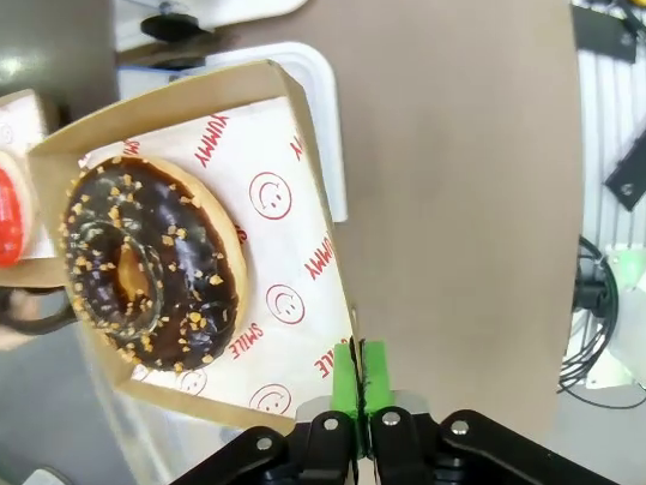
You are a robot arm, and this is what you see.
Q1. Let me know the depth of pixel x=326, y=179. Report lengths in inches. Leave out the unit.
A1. 16.6

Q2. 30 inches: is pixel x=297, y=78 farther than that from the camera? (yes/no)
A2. no

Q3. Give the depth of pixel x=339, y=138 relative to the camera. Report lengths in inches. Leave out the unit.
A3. 17.0

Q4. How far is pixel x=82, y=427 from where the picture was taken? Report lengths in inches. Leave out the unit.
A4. 80.3

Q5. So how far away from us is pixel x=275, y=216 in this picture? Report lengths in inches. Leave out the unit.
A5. 5.6

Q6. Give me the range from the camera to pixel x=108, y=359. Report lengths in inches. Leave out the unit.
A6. 7.5

